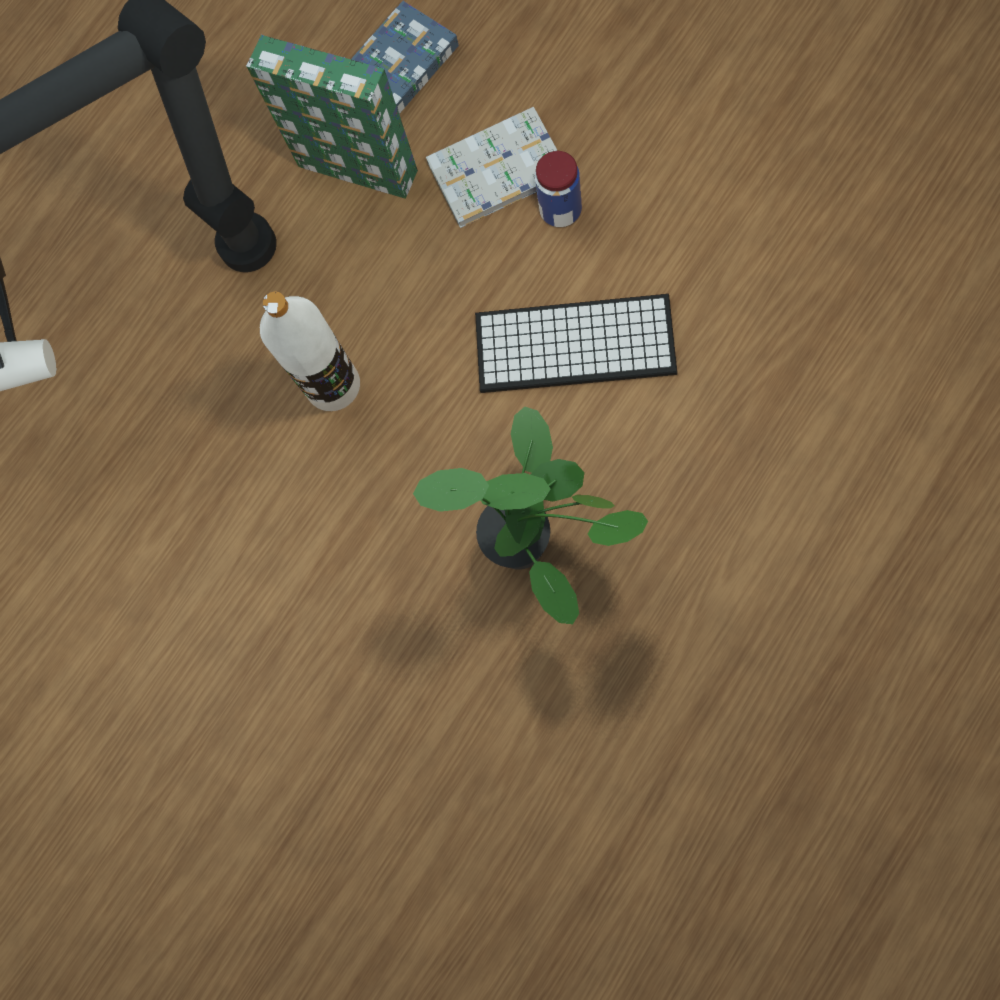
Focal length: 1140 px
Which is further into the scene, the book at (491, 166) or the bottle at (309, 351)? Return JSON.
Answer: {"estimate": "book"}
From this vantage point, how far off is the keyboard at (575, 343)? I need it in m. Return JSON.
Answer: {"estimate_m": 1.75}
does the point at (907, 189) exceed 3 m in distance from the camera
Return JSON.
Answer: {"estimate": false}
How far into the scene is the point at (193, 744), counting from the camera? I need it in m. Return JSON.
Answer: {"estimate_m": 1.67}
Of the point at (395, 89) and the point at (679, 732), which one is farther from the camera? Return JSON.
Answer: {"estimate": "point at (395, 89)"}
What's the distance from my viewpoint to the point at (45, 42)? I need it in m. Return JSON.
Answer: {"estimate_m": 2.01}
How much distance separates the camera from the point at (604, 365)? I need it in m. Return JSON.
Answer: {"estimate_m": 1.74}
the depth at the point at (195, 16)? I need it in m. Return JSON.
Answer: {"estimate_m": 1.99}
